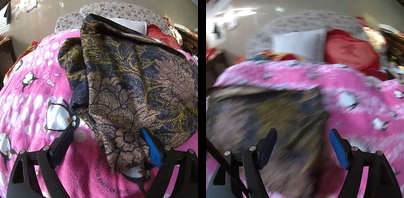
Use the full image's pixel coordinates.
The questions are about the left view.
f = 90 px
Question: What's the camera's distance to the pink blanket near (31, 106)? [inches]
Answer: 4.7 in

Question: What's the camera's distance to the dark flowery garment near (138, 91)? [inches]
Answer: 4.7 in

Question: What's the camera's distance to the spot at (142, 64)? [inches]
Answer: 5.6 in

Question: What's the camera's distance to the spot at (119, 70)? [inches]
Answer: 5.3 in

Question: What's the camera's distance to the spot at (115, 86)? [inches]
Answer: 4.8 in

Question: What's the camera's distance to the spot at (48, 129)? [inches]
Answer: 4.1 in

